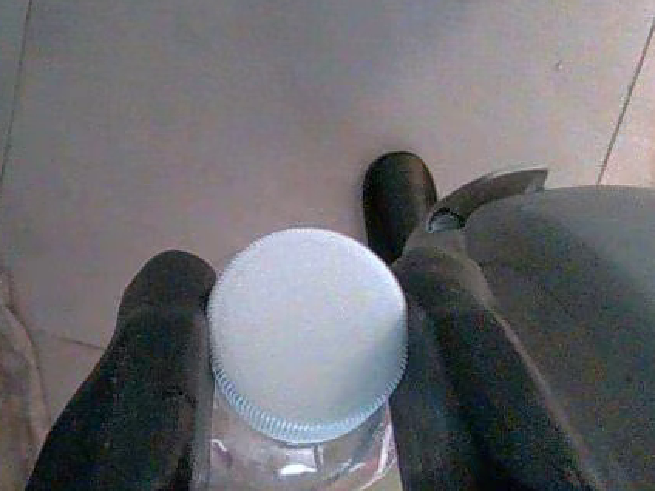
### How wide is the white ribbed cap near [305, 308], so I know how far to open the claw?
0.026 meters

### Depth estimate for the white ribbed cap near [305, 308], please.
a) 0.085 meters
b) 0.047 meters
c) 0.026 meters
a

